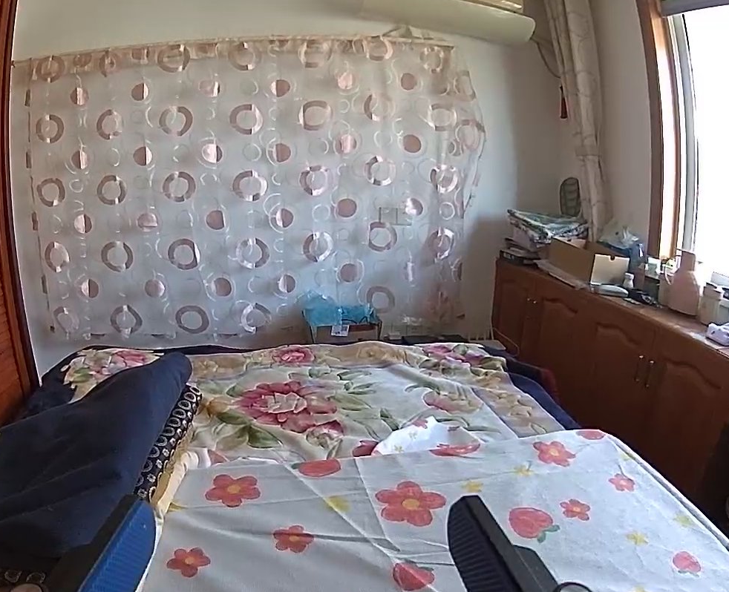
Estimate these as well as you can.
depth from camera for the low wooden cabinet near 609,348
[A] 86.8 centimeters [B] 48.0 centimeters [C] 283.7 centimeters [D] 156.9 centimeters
[D]
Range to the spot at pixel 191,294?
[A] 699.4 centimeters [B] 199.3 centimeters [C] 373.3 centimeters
[B]
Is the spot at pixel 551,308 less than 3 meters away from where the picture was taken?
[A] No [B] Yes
[B]
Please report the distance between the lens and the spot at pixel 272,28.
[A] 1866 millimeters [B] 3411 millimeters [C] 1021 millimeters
[A]
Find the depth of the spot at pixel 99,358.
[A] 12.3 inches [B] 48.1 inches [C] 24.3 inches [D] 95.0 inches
[B]
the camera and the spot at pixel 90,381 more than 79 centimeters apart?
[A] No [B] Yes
[B]
